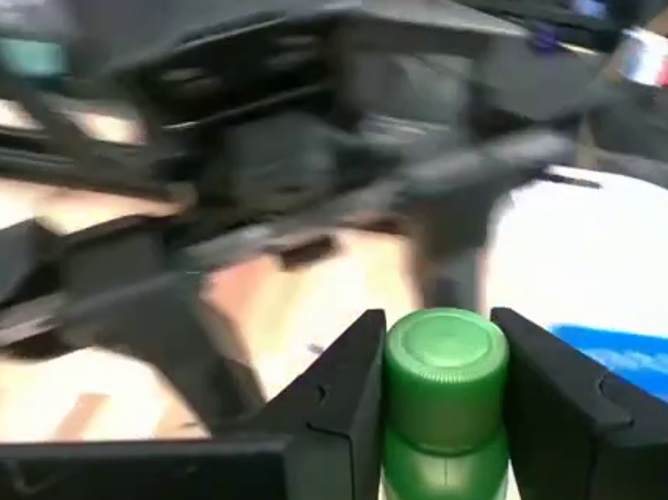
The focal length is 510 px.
> The spot at pixel (282, 247) and the small green bottle @ (445, 382): which is further from the camera?
Probably the spot at pixel (282, 247).
> Can you estimate how far the small green bottle @ (445, 382) is from the spot at pixel (441, 285)?
Close to 5.6 cm.
> Length of the straight line joining the spot at pixel (14, 92) and the spot at pixel (650, 374)?
It comes to 52.8 cm.
> How far is the spot at pixel (161, 25) from where the picture was taken?
Around 10.0 cm.
> Distance of the spot at pixel (136, 288) from the lens?
Around 12.4 cm.
> Tell me how far into the scene the spot at pixel (650, 374) sits, measured from the camera.
Roughly 29.4 cm.
> distance from camera to the spot at pixel (24, 216)?
Estimated at 44.6 cm.
